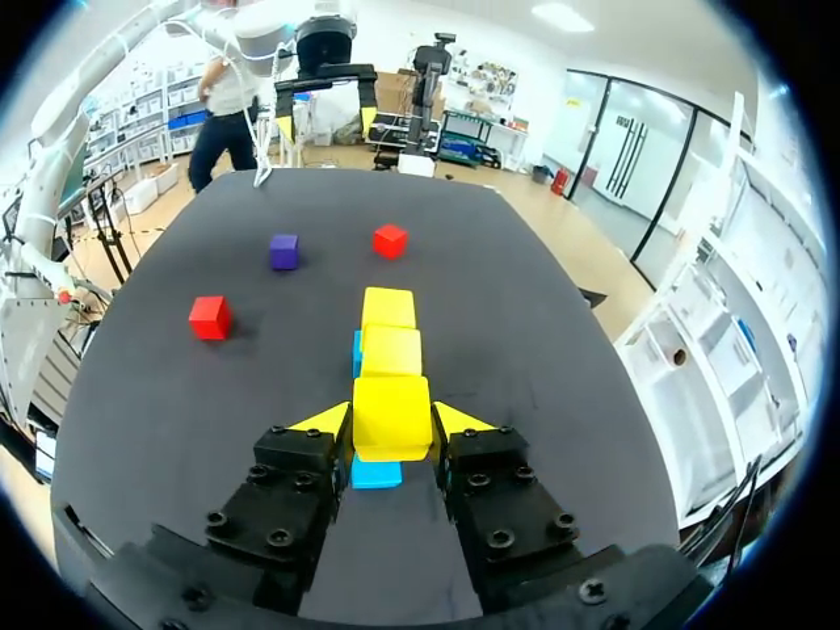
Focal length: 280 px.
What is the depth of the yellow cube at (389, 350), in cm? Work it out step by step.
Physical span ≈ 2.9 cm
Edge pixels: (364, 350), (420, 350)
Span in pixels = 420 − 364 = 56 px
Depth = focal length × physical span ÷ span in pixels = 280 × 2.9 ÷ 56 = 14.5 cm
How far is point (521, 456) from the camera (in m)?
0.068
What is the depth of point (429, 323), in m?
0.281
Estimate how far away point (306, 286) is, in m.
0.288
